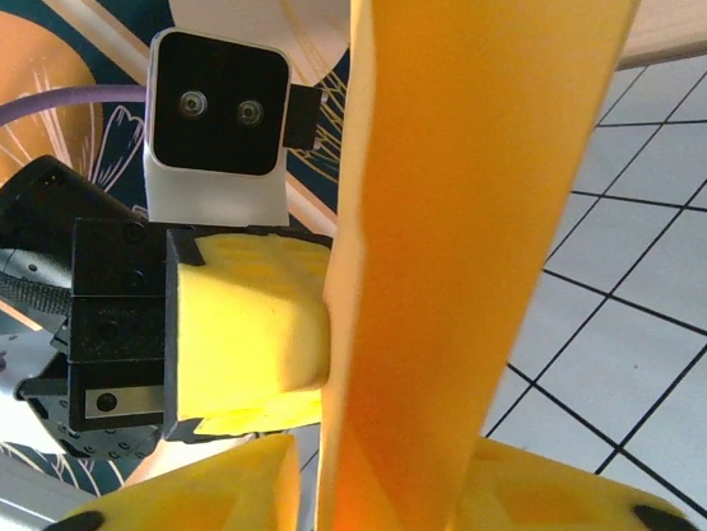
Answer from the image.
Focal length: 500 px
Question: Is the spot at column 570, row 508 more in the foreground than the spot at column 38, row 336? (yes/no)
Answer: yes

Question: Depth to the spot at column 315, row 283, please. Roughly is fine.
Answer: That's 11 cm.

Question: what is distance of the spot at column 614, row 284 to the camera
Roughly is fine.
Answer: 44 cm from the camera.

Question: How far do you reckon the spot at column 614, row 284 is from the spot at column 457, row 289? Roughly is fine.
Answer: They're about 43 cm apart.

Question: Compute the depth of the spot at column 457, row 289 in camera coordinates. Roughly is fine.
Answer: I'd say 6 cm.

